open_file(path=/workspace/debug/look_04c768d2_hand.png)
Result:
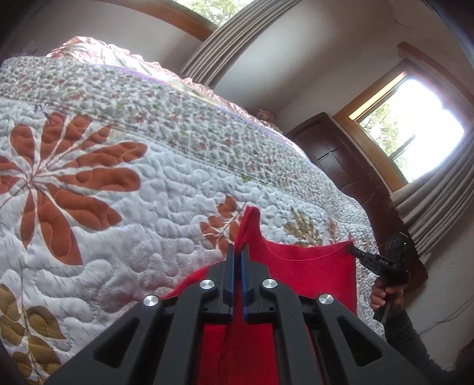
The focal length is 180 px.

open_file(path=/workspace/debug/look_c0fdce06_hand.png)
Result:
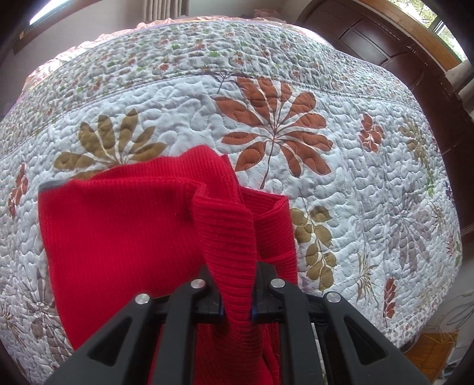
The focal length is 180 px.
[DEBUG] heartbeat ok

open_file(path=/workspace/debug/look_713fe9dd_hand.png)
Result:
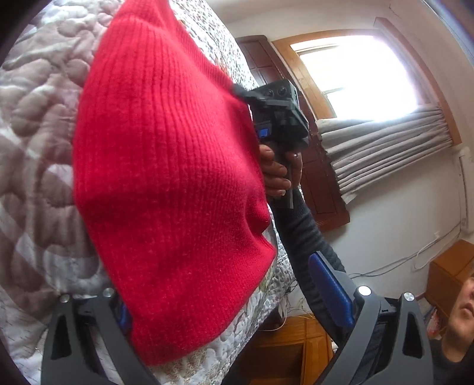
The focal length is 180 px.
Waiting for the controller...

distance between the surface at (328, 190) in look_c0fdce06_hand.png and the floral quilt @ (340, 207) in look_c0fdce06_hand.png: 0.029 meters
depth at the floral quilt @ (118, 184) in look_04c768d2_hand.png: 0.138 meters
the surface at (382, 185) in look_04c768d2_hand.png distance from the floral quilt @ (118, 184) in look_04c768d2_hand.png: 1.601 meters
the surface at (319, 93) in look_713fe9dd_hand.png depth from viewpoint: 1.186 meters
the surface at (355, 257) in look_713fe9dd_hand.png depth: 1.174 meters
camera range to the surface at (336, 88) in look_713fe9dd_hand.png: 1.211 meters
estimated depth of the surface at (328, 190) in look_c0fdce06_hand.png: 0.204 meters
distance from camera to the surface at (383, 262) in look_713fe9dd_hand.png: 1.079 meters
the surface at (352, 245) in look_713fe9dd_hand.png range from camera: 1.186 meters
